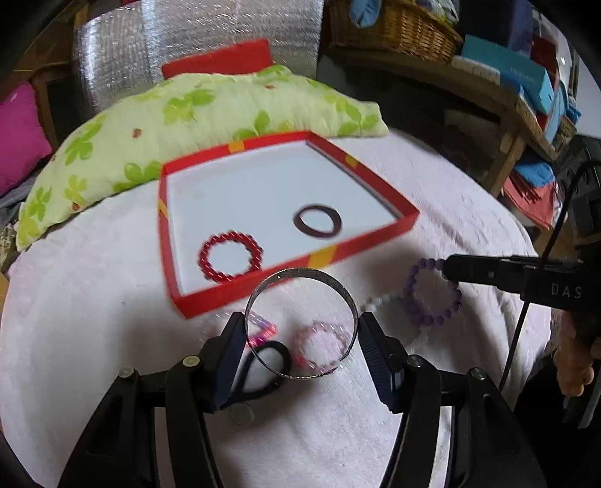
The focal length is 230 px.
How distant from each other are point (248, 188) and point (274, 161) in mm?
85

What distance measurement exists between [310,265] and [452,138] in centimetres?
84.4

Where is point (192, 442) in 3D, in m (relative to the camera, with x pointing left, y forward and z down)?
(0.028, 0.040, 0.048)

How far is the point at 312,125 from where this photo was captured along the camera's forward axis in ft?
1.28

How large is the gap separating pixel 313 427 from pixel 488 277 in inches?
6.11

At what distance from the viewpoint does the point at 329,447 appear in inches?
4.62

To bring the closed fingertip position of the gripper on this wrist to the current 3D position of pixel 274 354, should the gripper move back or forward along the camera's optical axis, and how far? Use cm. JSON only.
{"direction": "forward", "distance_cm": 2.9}

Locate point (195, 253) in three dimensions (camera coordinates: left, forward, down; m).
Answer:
(0.103, 0.211, -0.004)

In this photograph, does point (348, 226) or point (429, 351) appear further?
point (348, 226)

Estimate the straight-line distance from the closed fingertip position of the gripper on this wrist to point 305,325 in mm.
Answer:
49

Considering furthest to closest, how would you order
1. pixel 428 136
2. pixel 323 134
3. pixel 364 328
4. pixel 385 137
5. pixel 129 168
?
pixel 428 136 > pixel 385 137 > pixel 323 134 > pixel 129 168 > pixel 364 328

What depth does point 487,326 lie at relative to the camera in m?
0.17

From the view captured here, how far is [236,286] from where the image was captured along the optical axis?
0.557 feet

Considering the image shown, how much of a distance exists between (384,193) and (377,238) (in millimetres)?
91

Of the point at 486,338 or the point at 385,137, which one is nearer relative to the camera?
the point at 486,338

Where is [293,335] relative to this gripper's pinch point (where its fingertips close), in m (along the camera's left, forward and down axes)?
(0.005, 0.039, 0.025)

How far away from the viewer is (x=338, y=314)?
18.3cm

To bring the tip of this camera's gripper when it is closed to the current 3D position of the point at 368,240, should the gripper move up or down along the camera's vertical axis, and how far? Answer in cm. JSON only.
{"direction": "up", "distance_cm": 5.1}

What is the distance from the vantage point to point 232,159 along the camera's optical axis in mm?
338

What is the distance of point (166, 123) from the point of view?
29.0cm

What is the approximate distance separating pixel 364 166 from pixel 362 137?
23.2 cm

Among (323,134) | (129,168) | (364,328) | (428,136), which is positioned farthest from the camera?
(428,136)

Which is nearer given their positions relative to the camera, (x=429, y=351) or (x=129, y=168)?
(x=429, y=351)

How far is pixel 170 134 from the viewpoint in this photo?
29.5 cm

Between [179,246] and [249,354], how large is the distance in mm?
135

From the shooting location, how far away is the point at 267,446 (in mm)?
116

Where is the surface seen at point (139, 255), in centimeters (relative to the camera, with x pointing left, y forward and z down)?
(18.2, 21.5, -0.3)
